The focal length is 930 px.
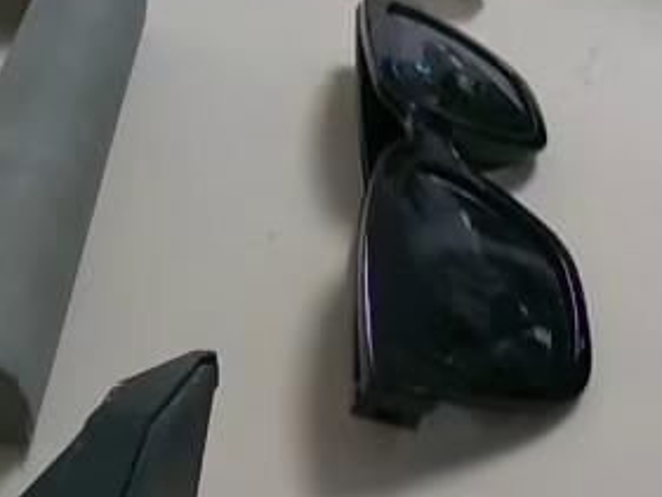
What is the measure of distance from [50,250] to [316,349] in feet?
0.183

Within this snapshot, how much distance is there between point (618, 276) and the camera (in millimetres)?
210

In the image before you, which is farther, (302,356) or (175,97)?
(175,97)

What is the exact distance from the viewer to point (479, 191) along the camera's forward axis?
0.670 ft

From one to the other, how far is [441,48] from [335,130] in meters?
0.035

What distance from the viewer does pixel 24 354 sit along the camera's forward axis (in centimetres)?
16.8

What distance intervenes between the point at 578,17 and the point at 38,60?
0.173m

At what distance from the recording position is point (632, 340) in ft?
0.639

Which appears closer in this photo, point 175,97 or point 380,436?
point 380,436

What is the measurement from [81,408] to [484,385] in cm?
7.6

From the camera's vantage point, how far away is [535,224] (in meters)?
0.204

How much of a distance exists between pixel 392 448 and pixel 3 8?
17.7 centimetres

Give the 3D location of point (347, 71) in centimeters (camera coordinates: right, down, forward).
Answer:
(0.5, -5.0, 27.5)

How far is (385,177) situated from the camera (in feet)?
0.654

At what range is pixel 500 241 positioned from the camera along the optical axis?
19.7 centimetres

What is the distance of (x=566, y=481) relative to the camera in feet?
0.544

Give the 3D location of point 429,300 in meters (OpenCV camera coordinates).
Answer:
(0.019, 0.010, 0.179)

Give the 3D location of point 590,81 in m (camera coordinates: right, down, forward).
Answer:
(0.077, -0.049, 0.277)

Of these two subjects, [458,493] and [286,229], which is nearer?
[458,493]

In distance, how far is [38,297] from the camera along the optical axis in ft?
0.585

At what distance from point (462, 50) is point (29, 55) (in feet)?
0.358
